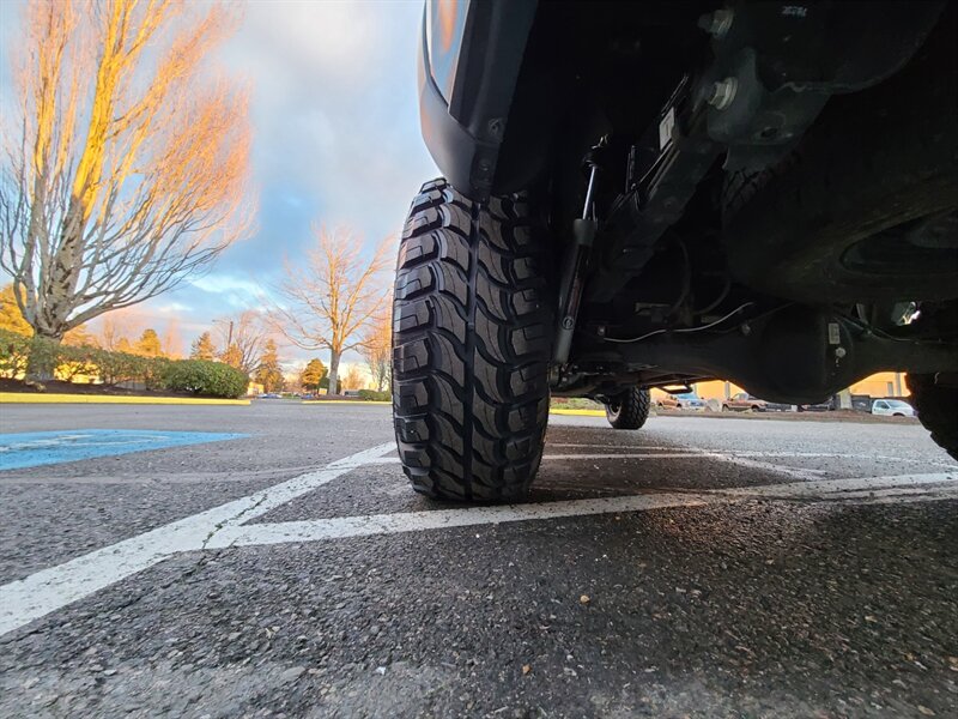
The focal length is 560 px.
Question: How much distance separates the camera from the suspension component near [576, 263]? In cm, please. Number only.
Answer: 122.7

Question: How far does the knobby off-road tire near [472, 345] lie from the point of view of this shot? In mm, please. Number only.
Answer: 1297

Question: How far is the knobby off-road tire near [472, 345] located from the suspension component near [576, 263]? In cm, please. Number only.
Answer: 30.0

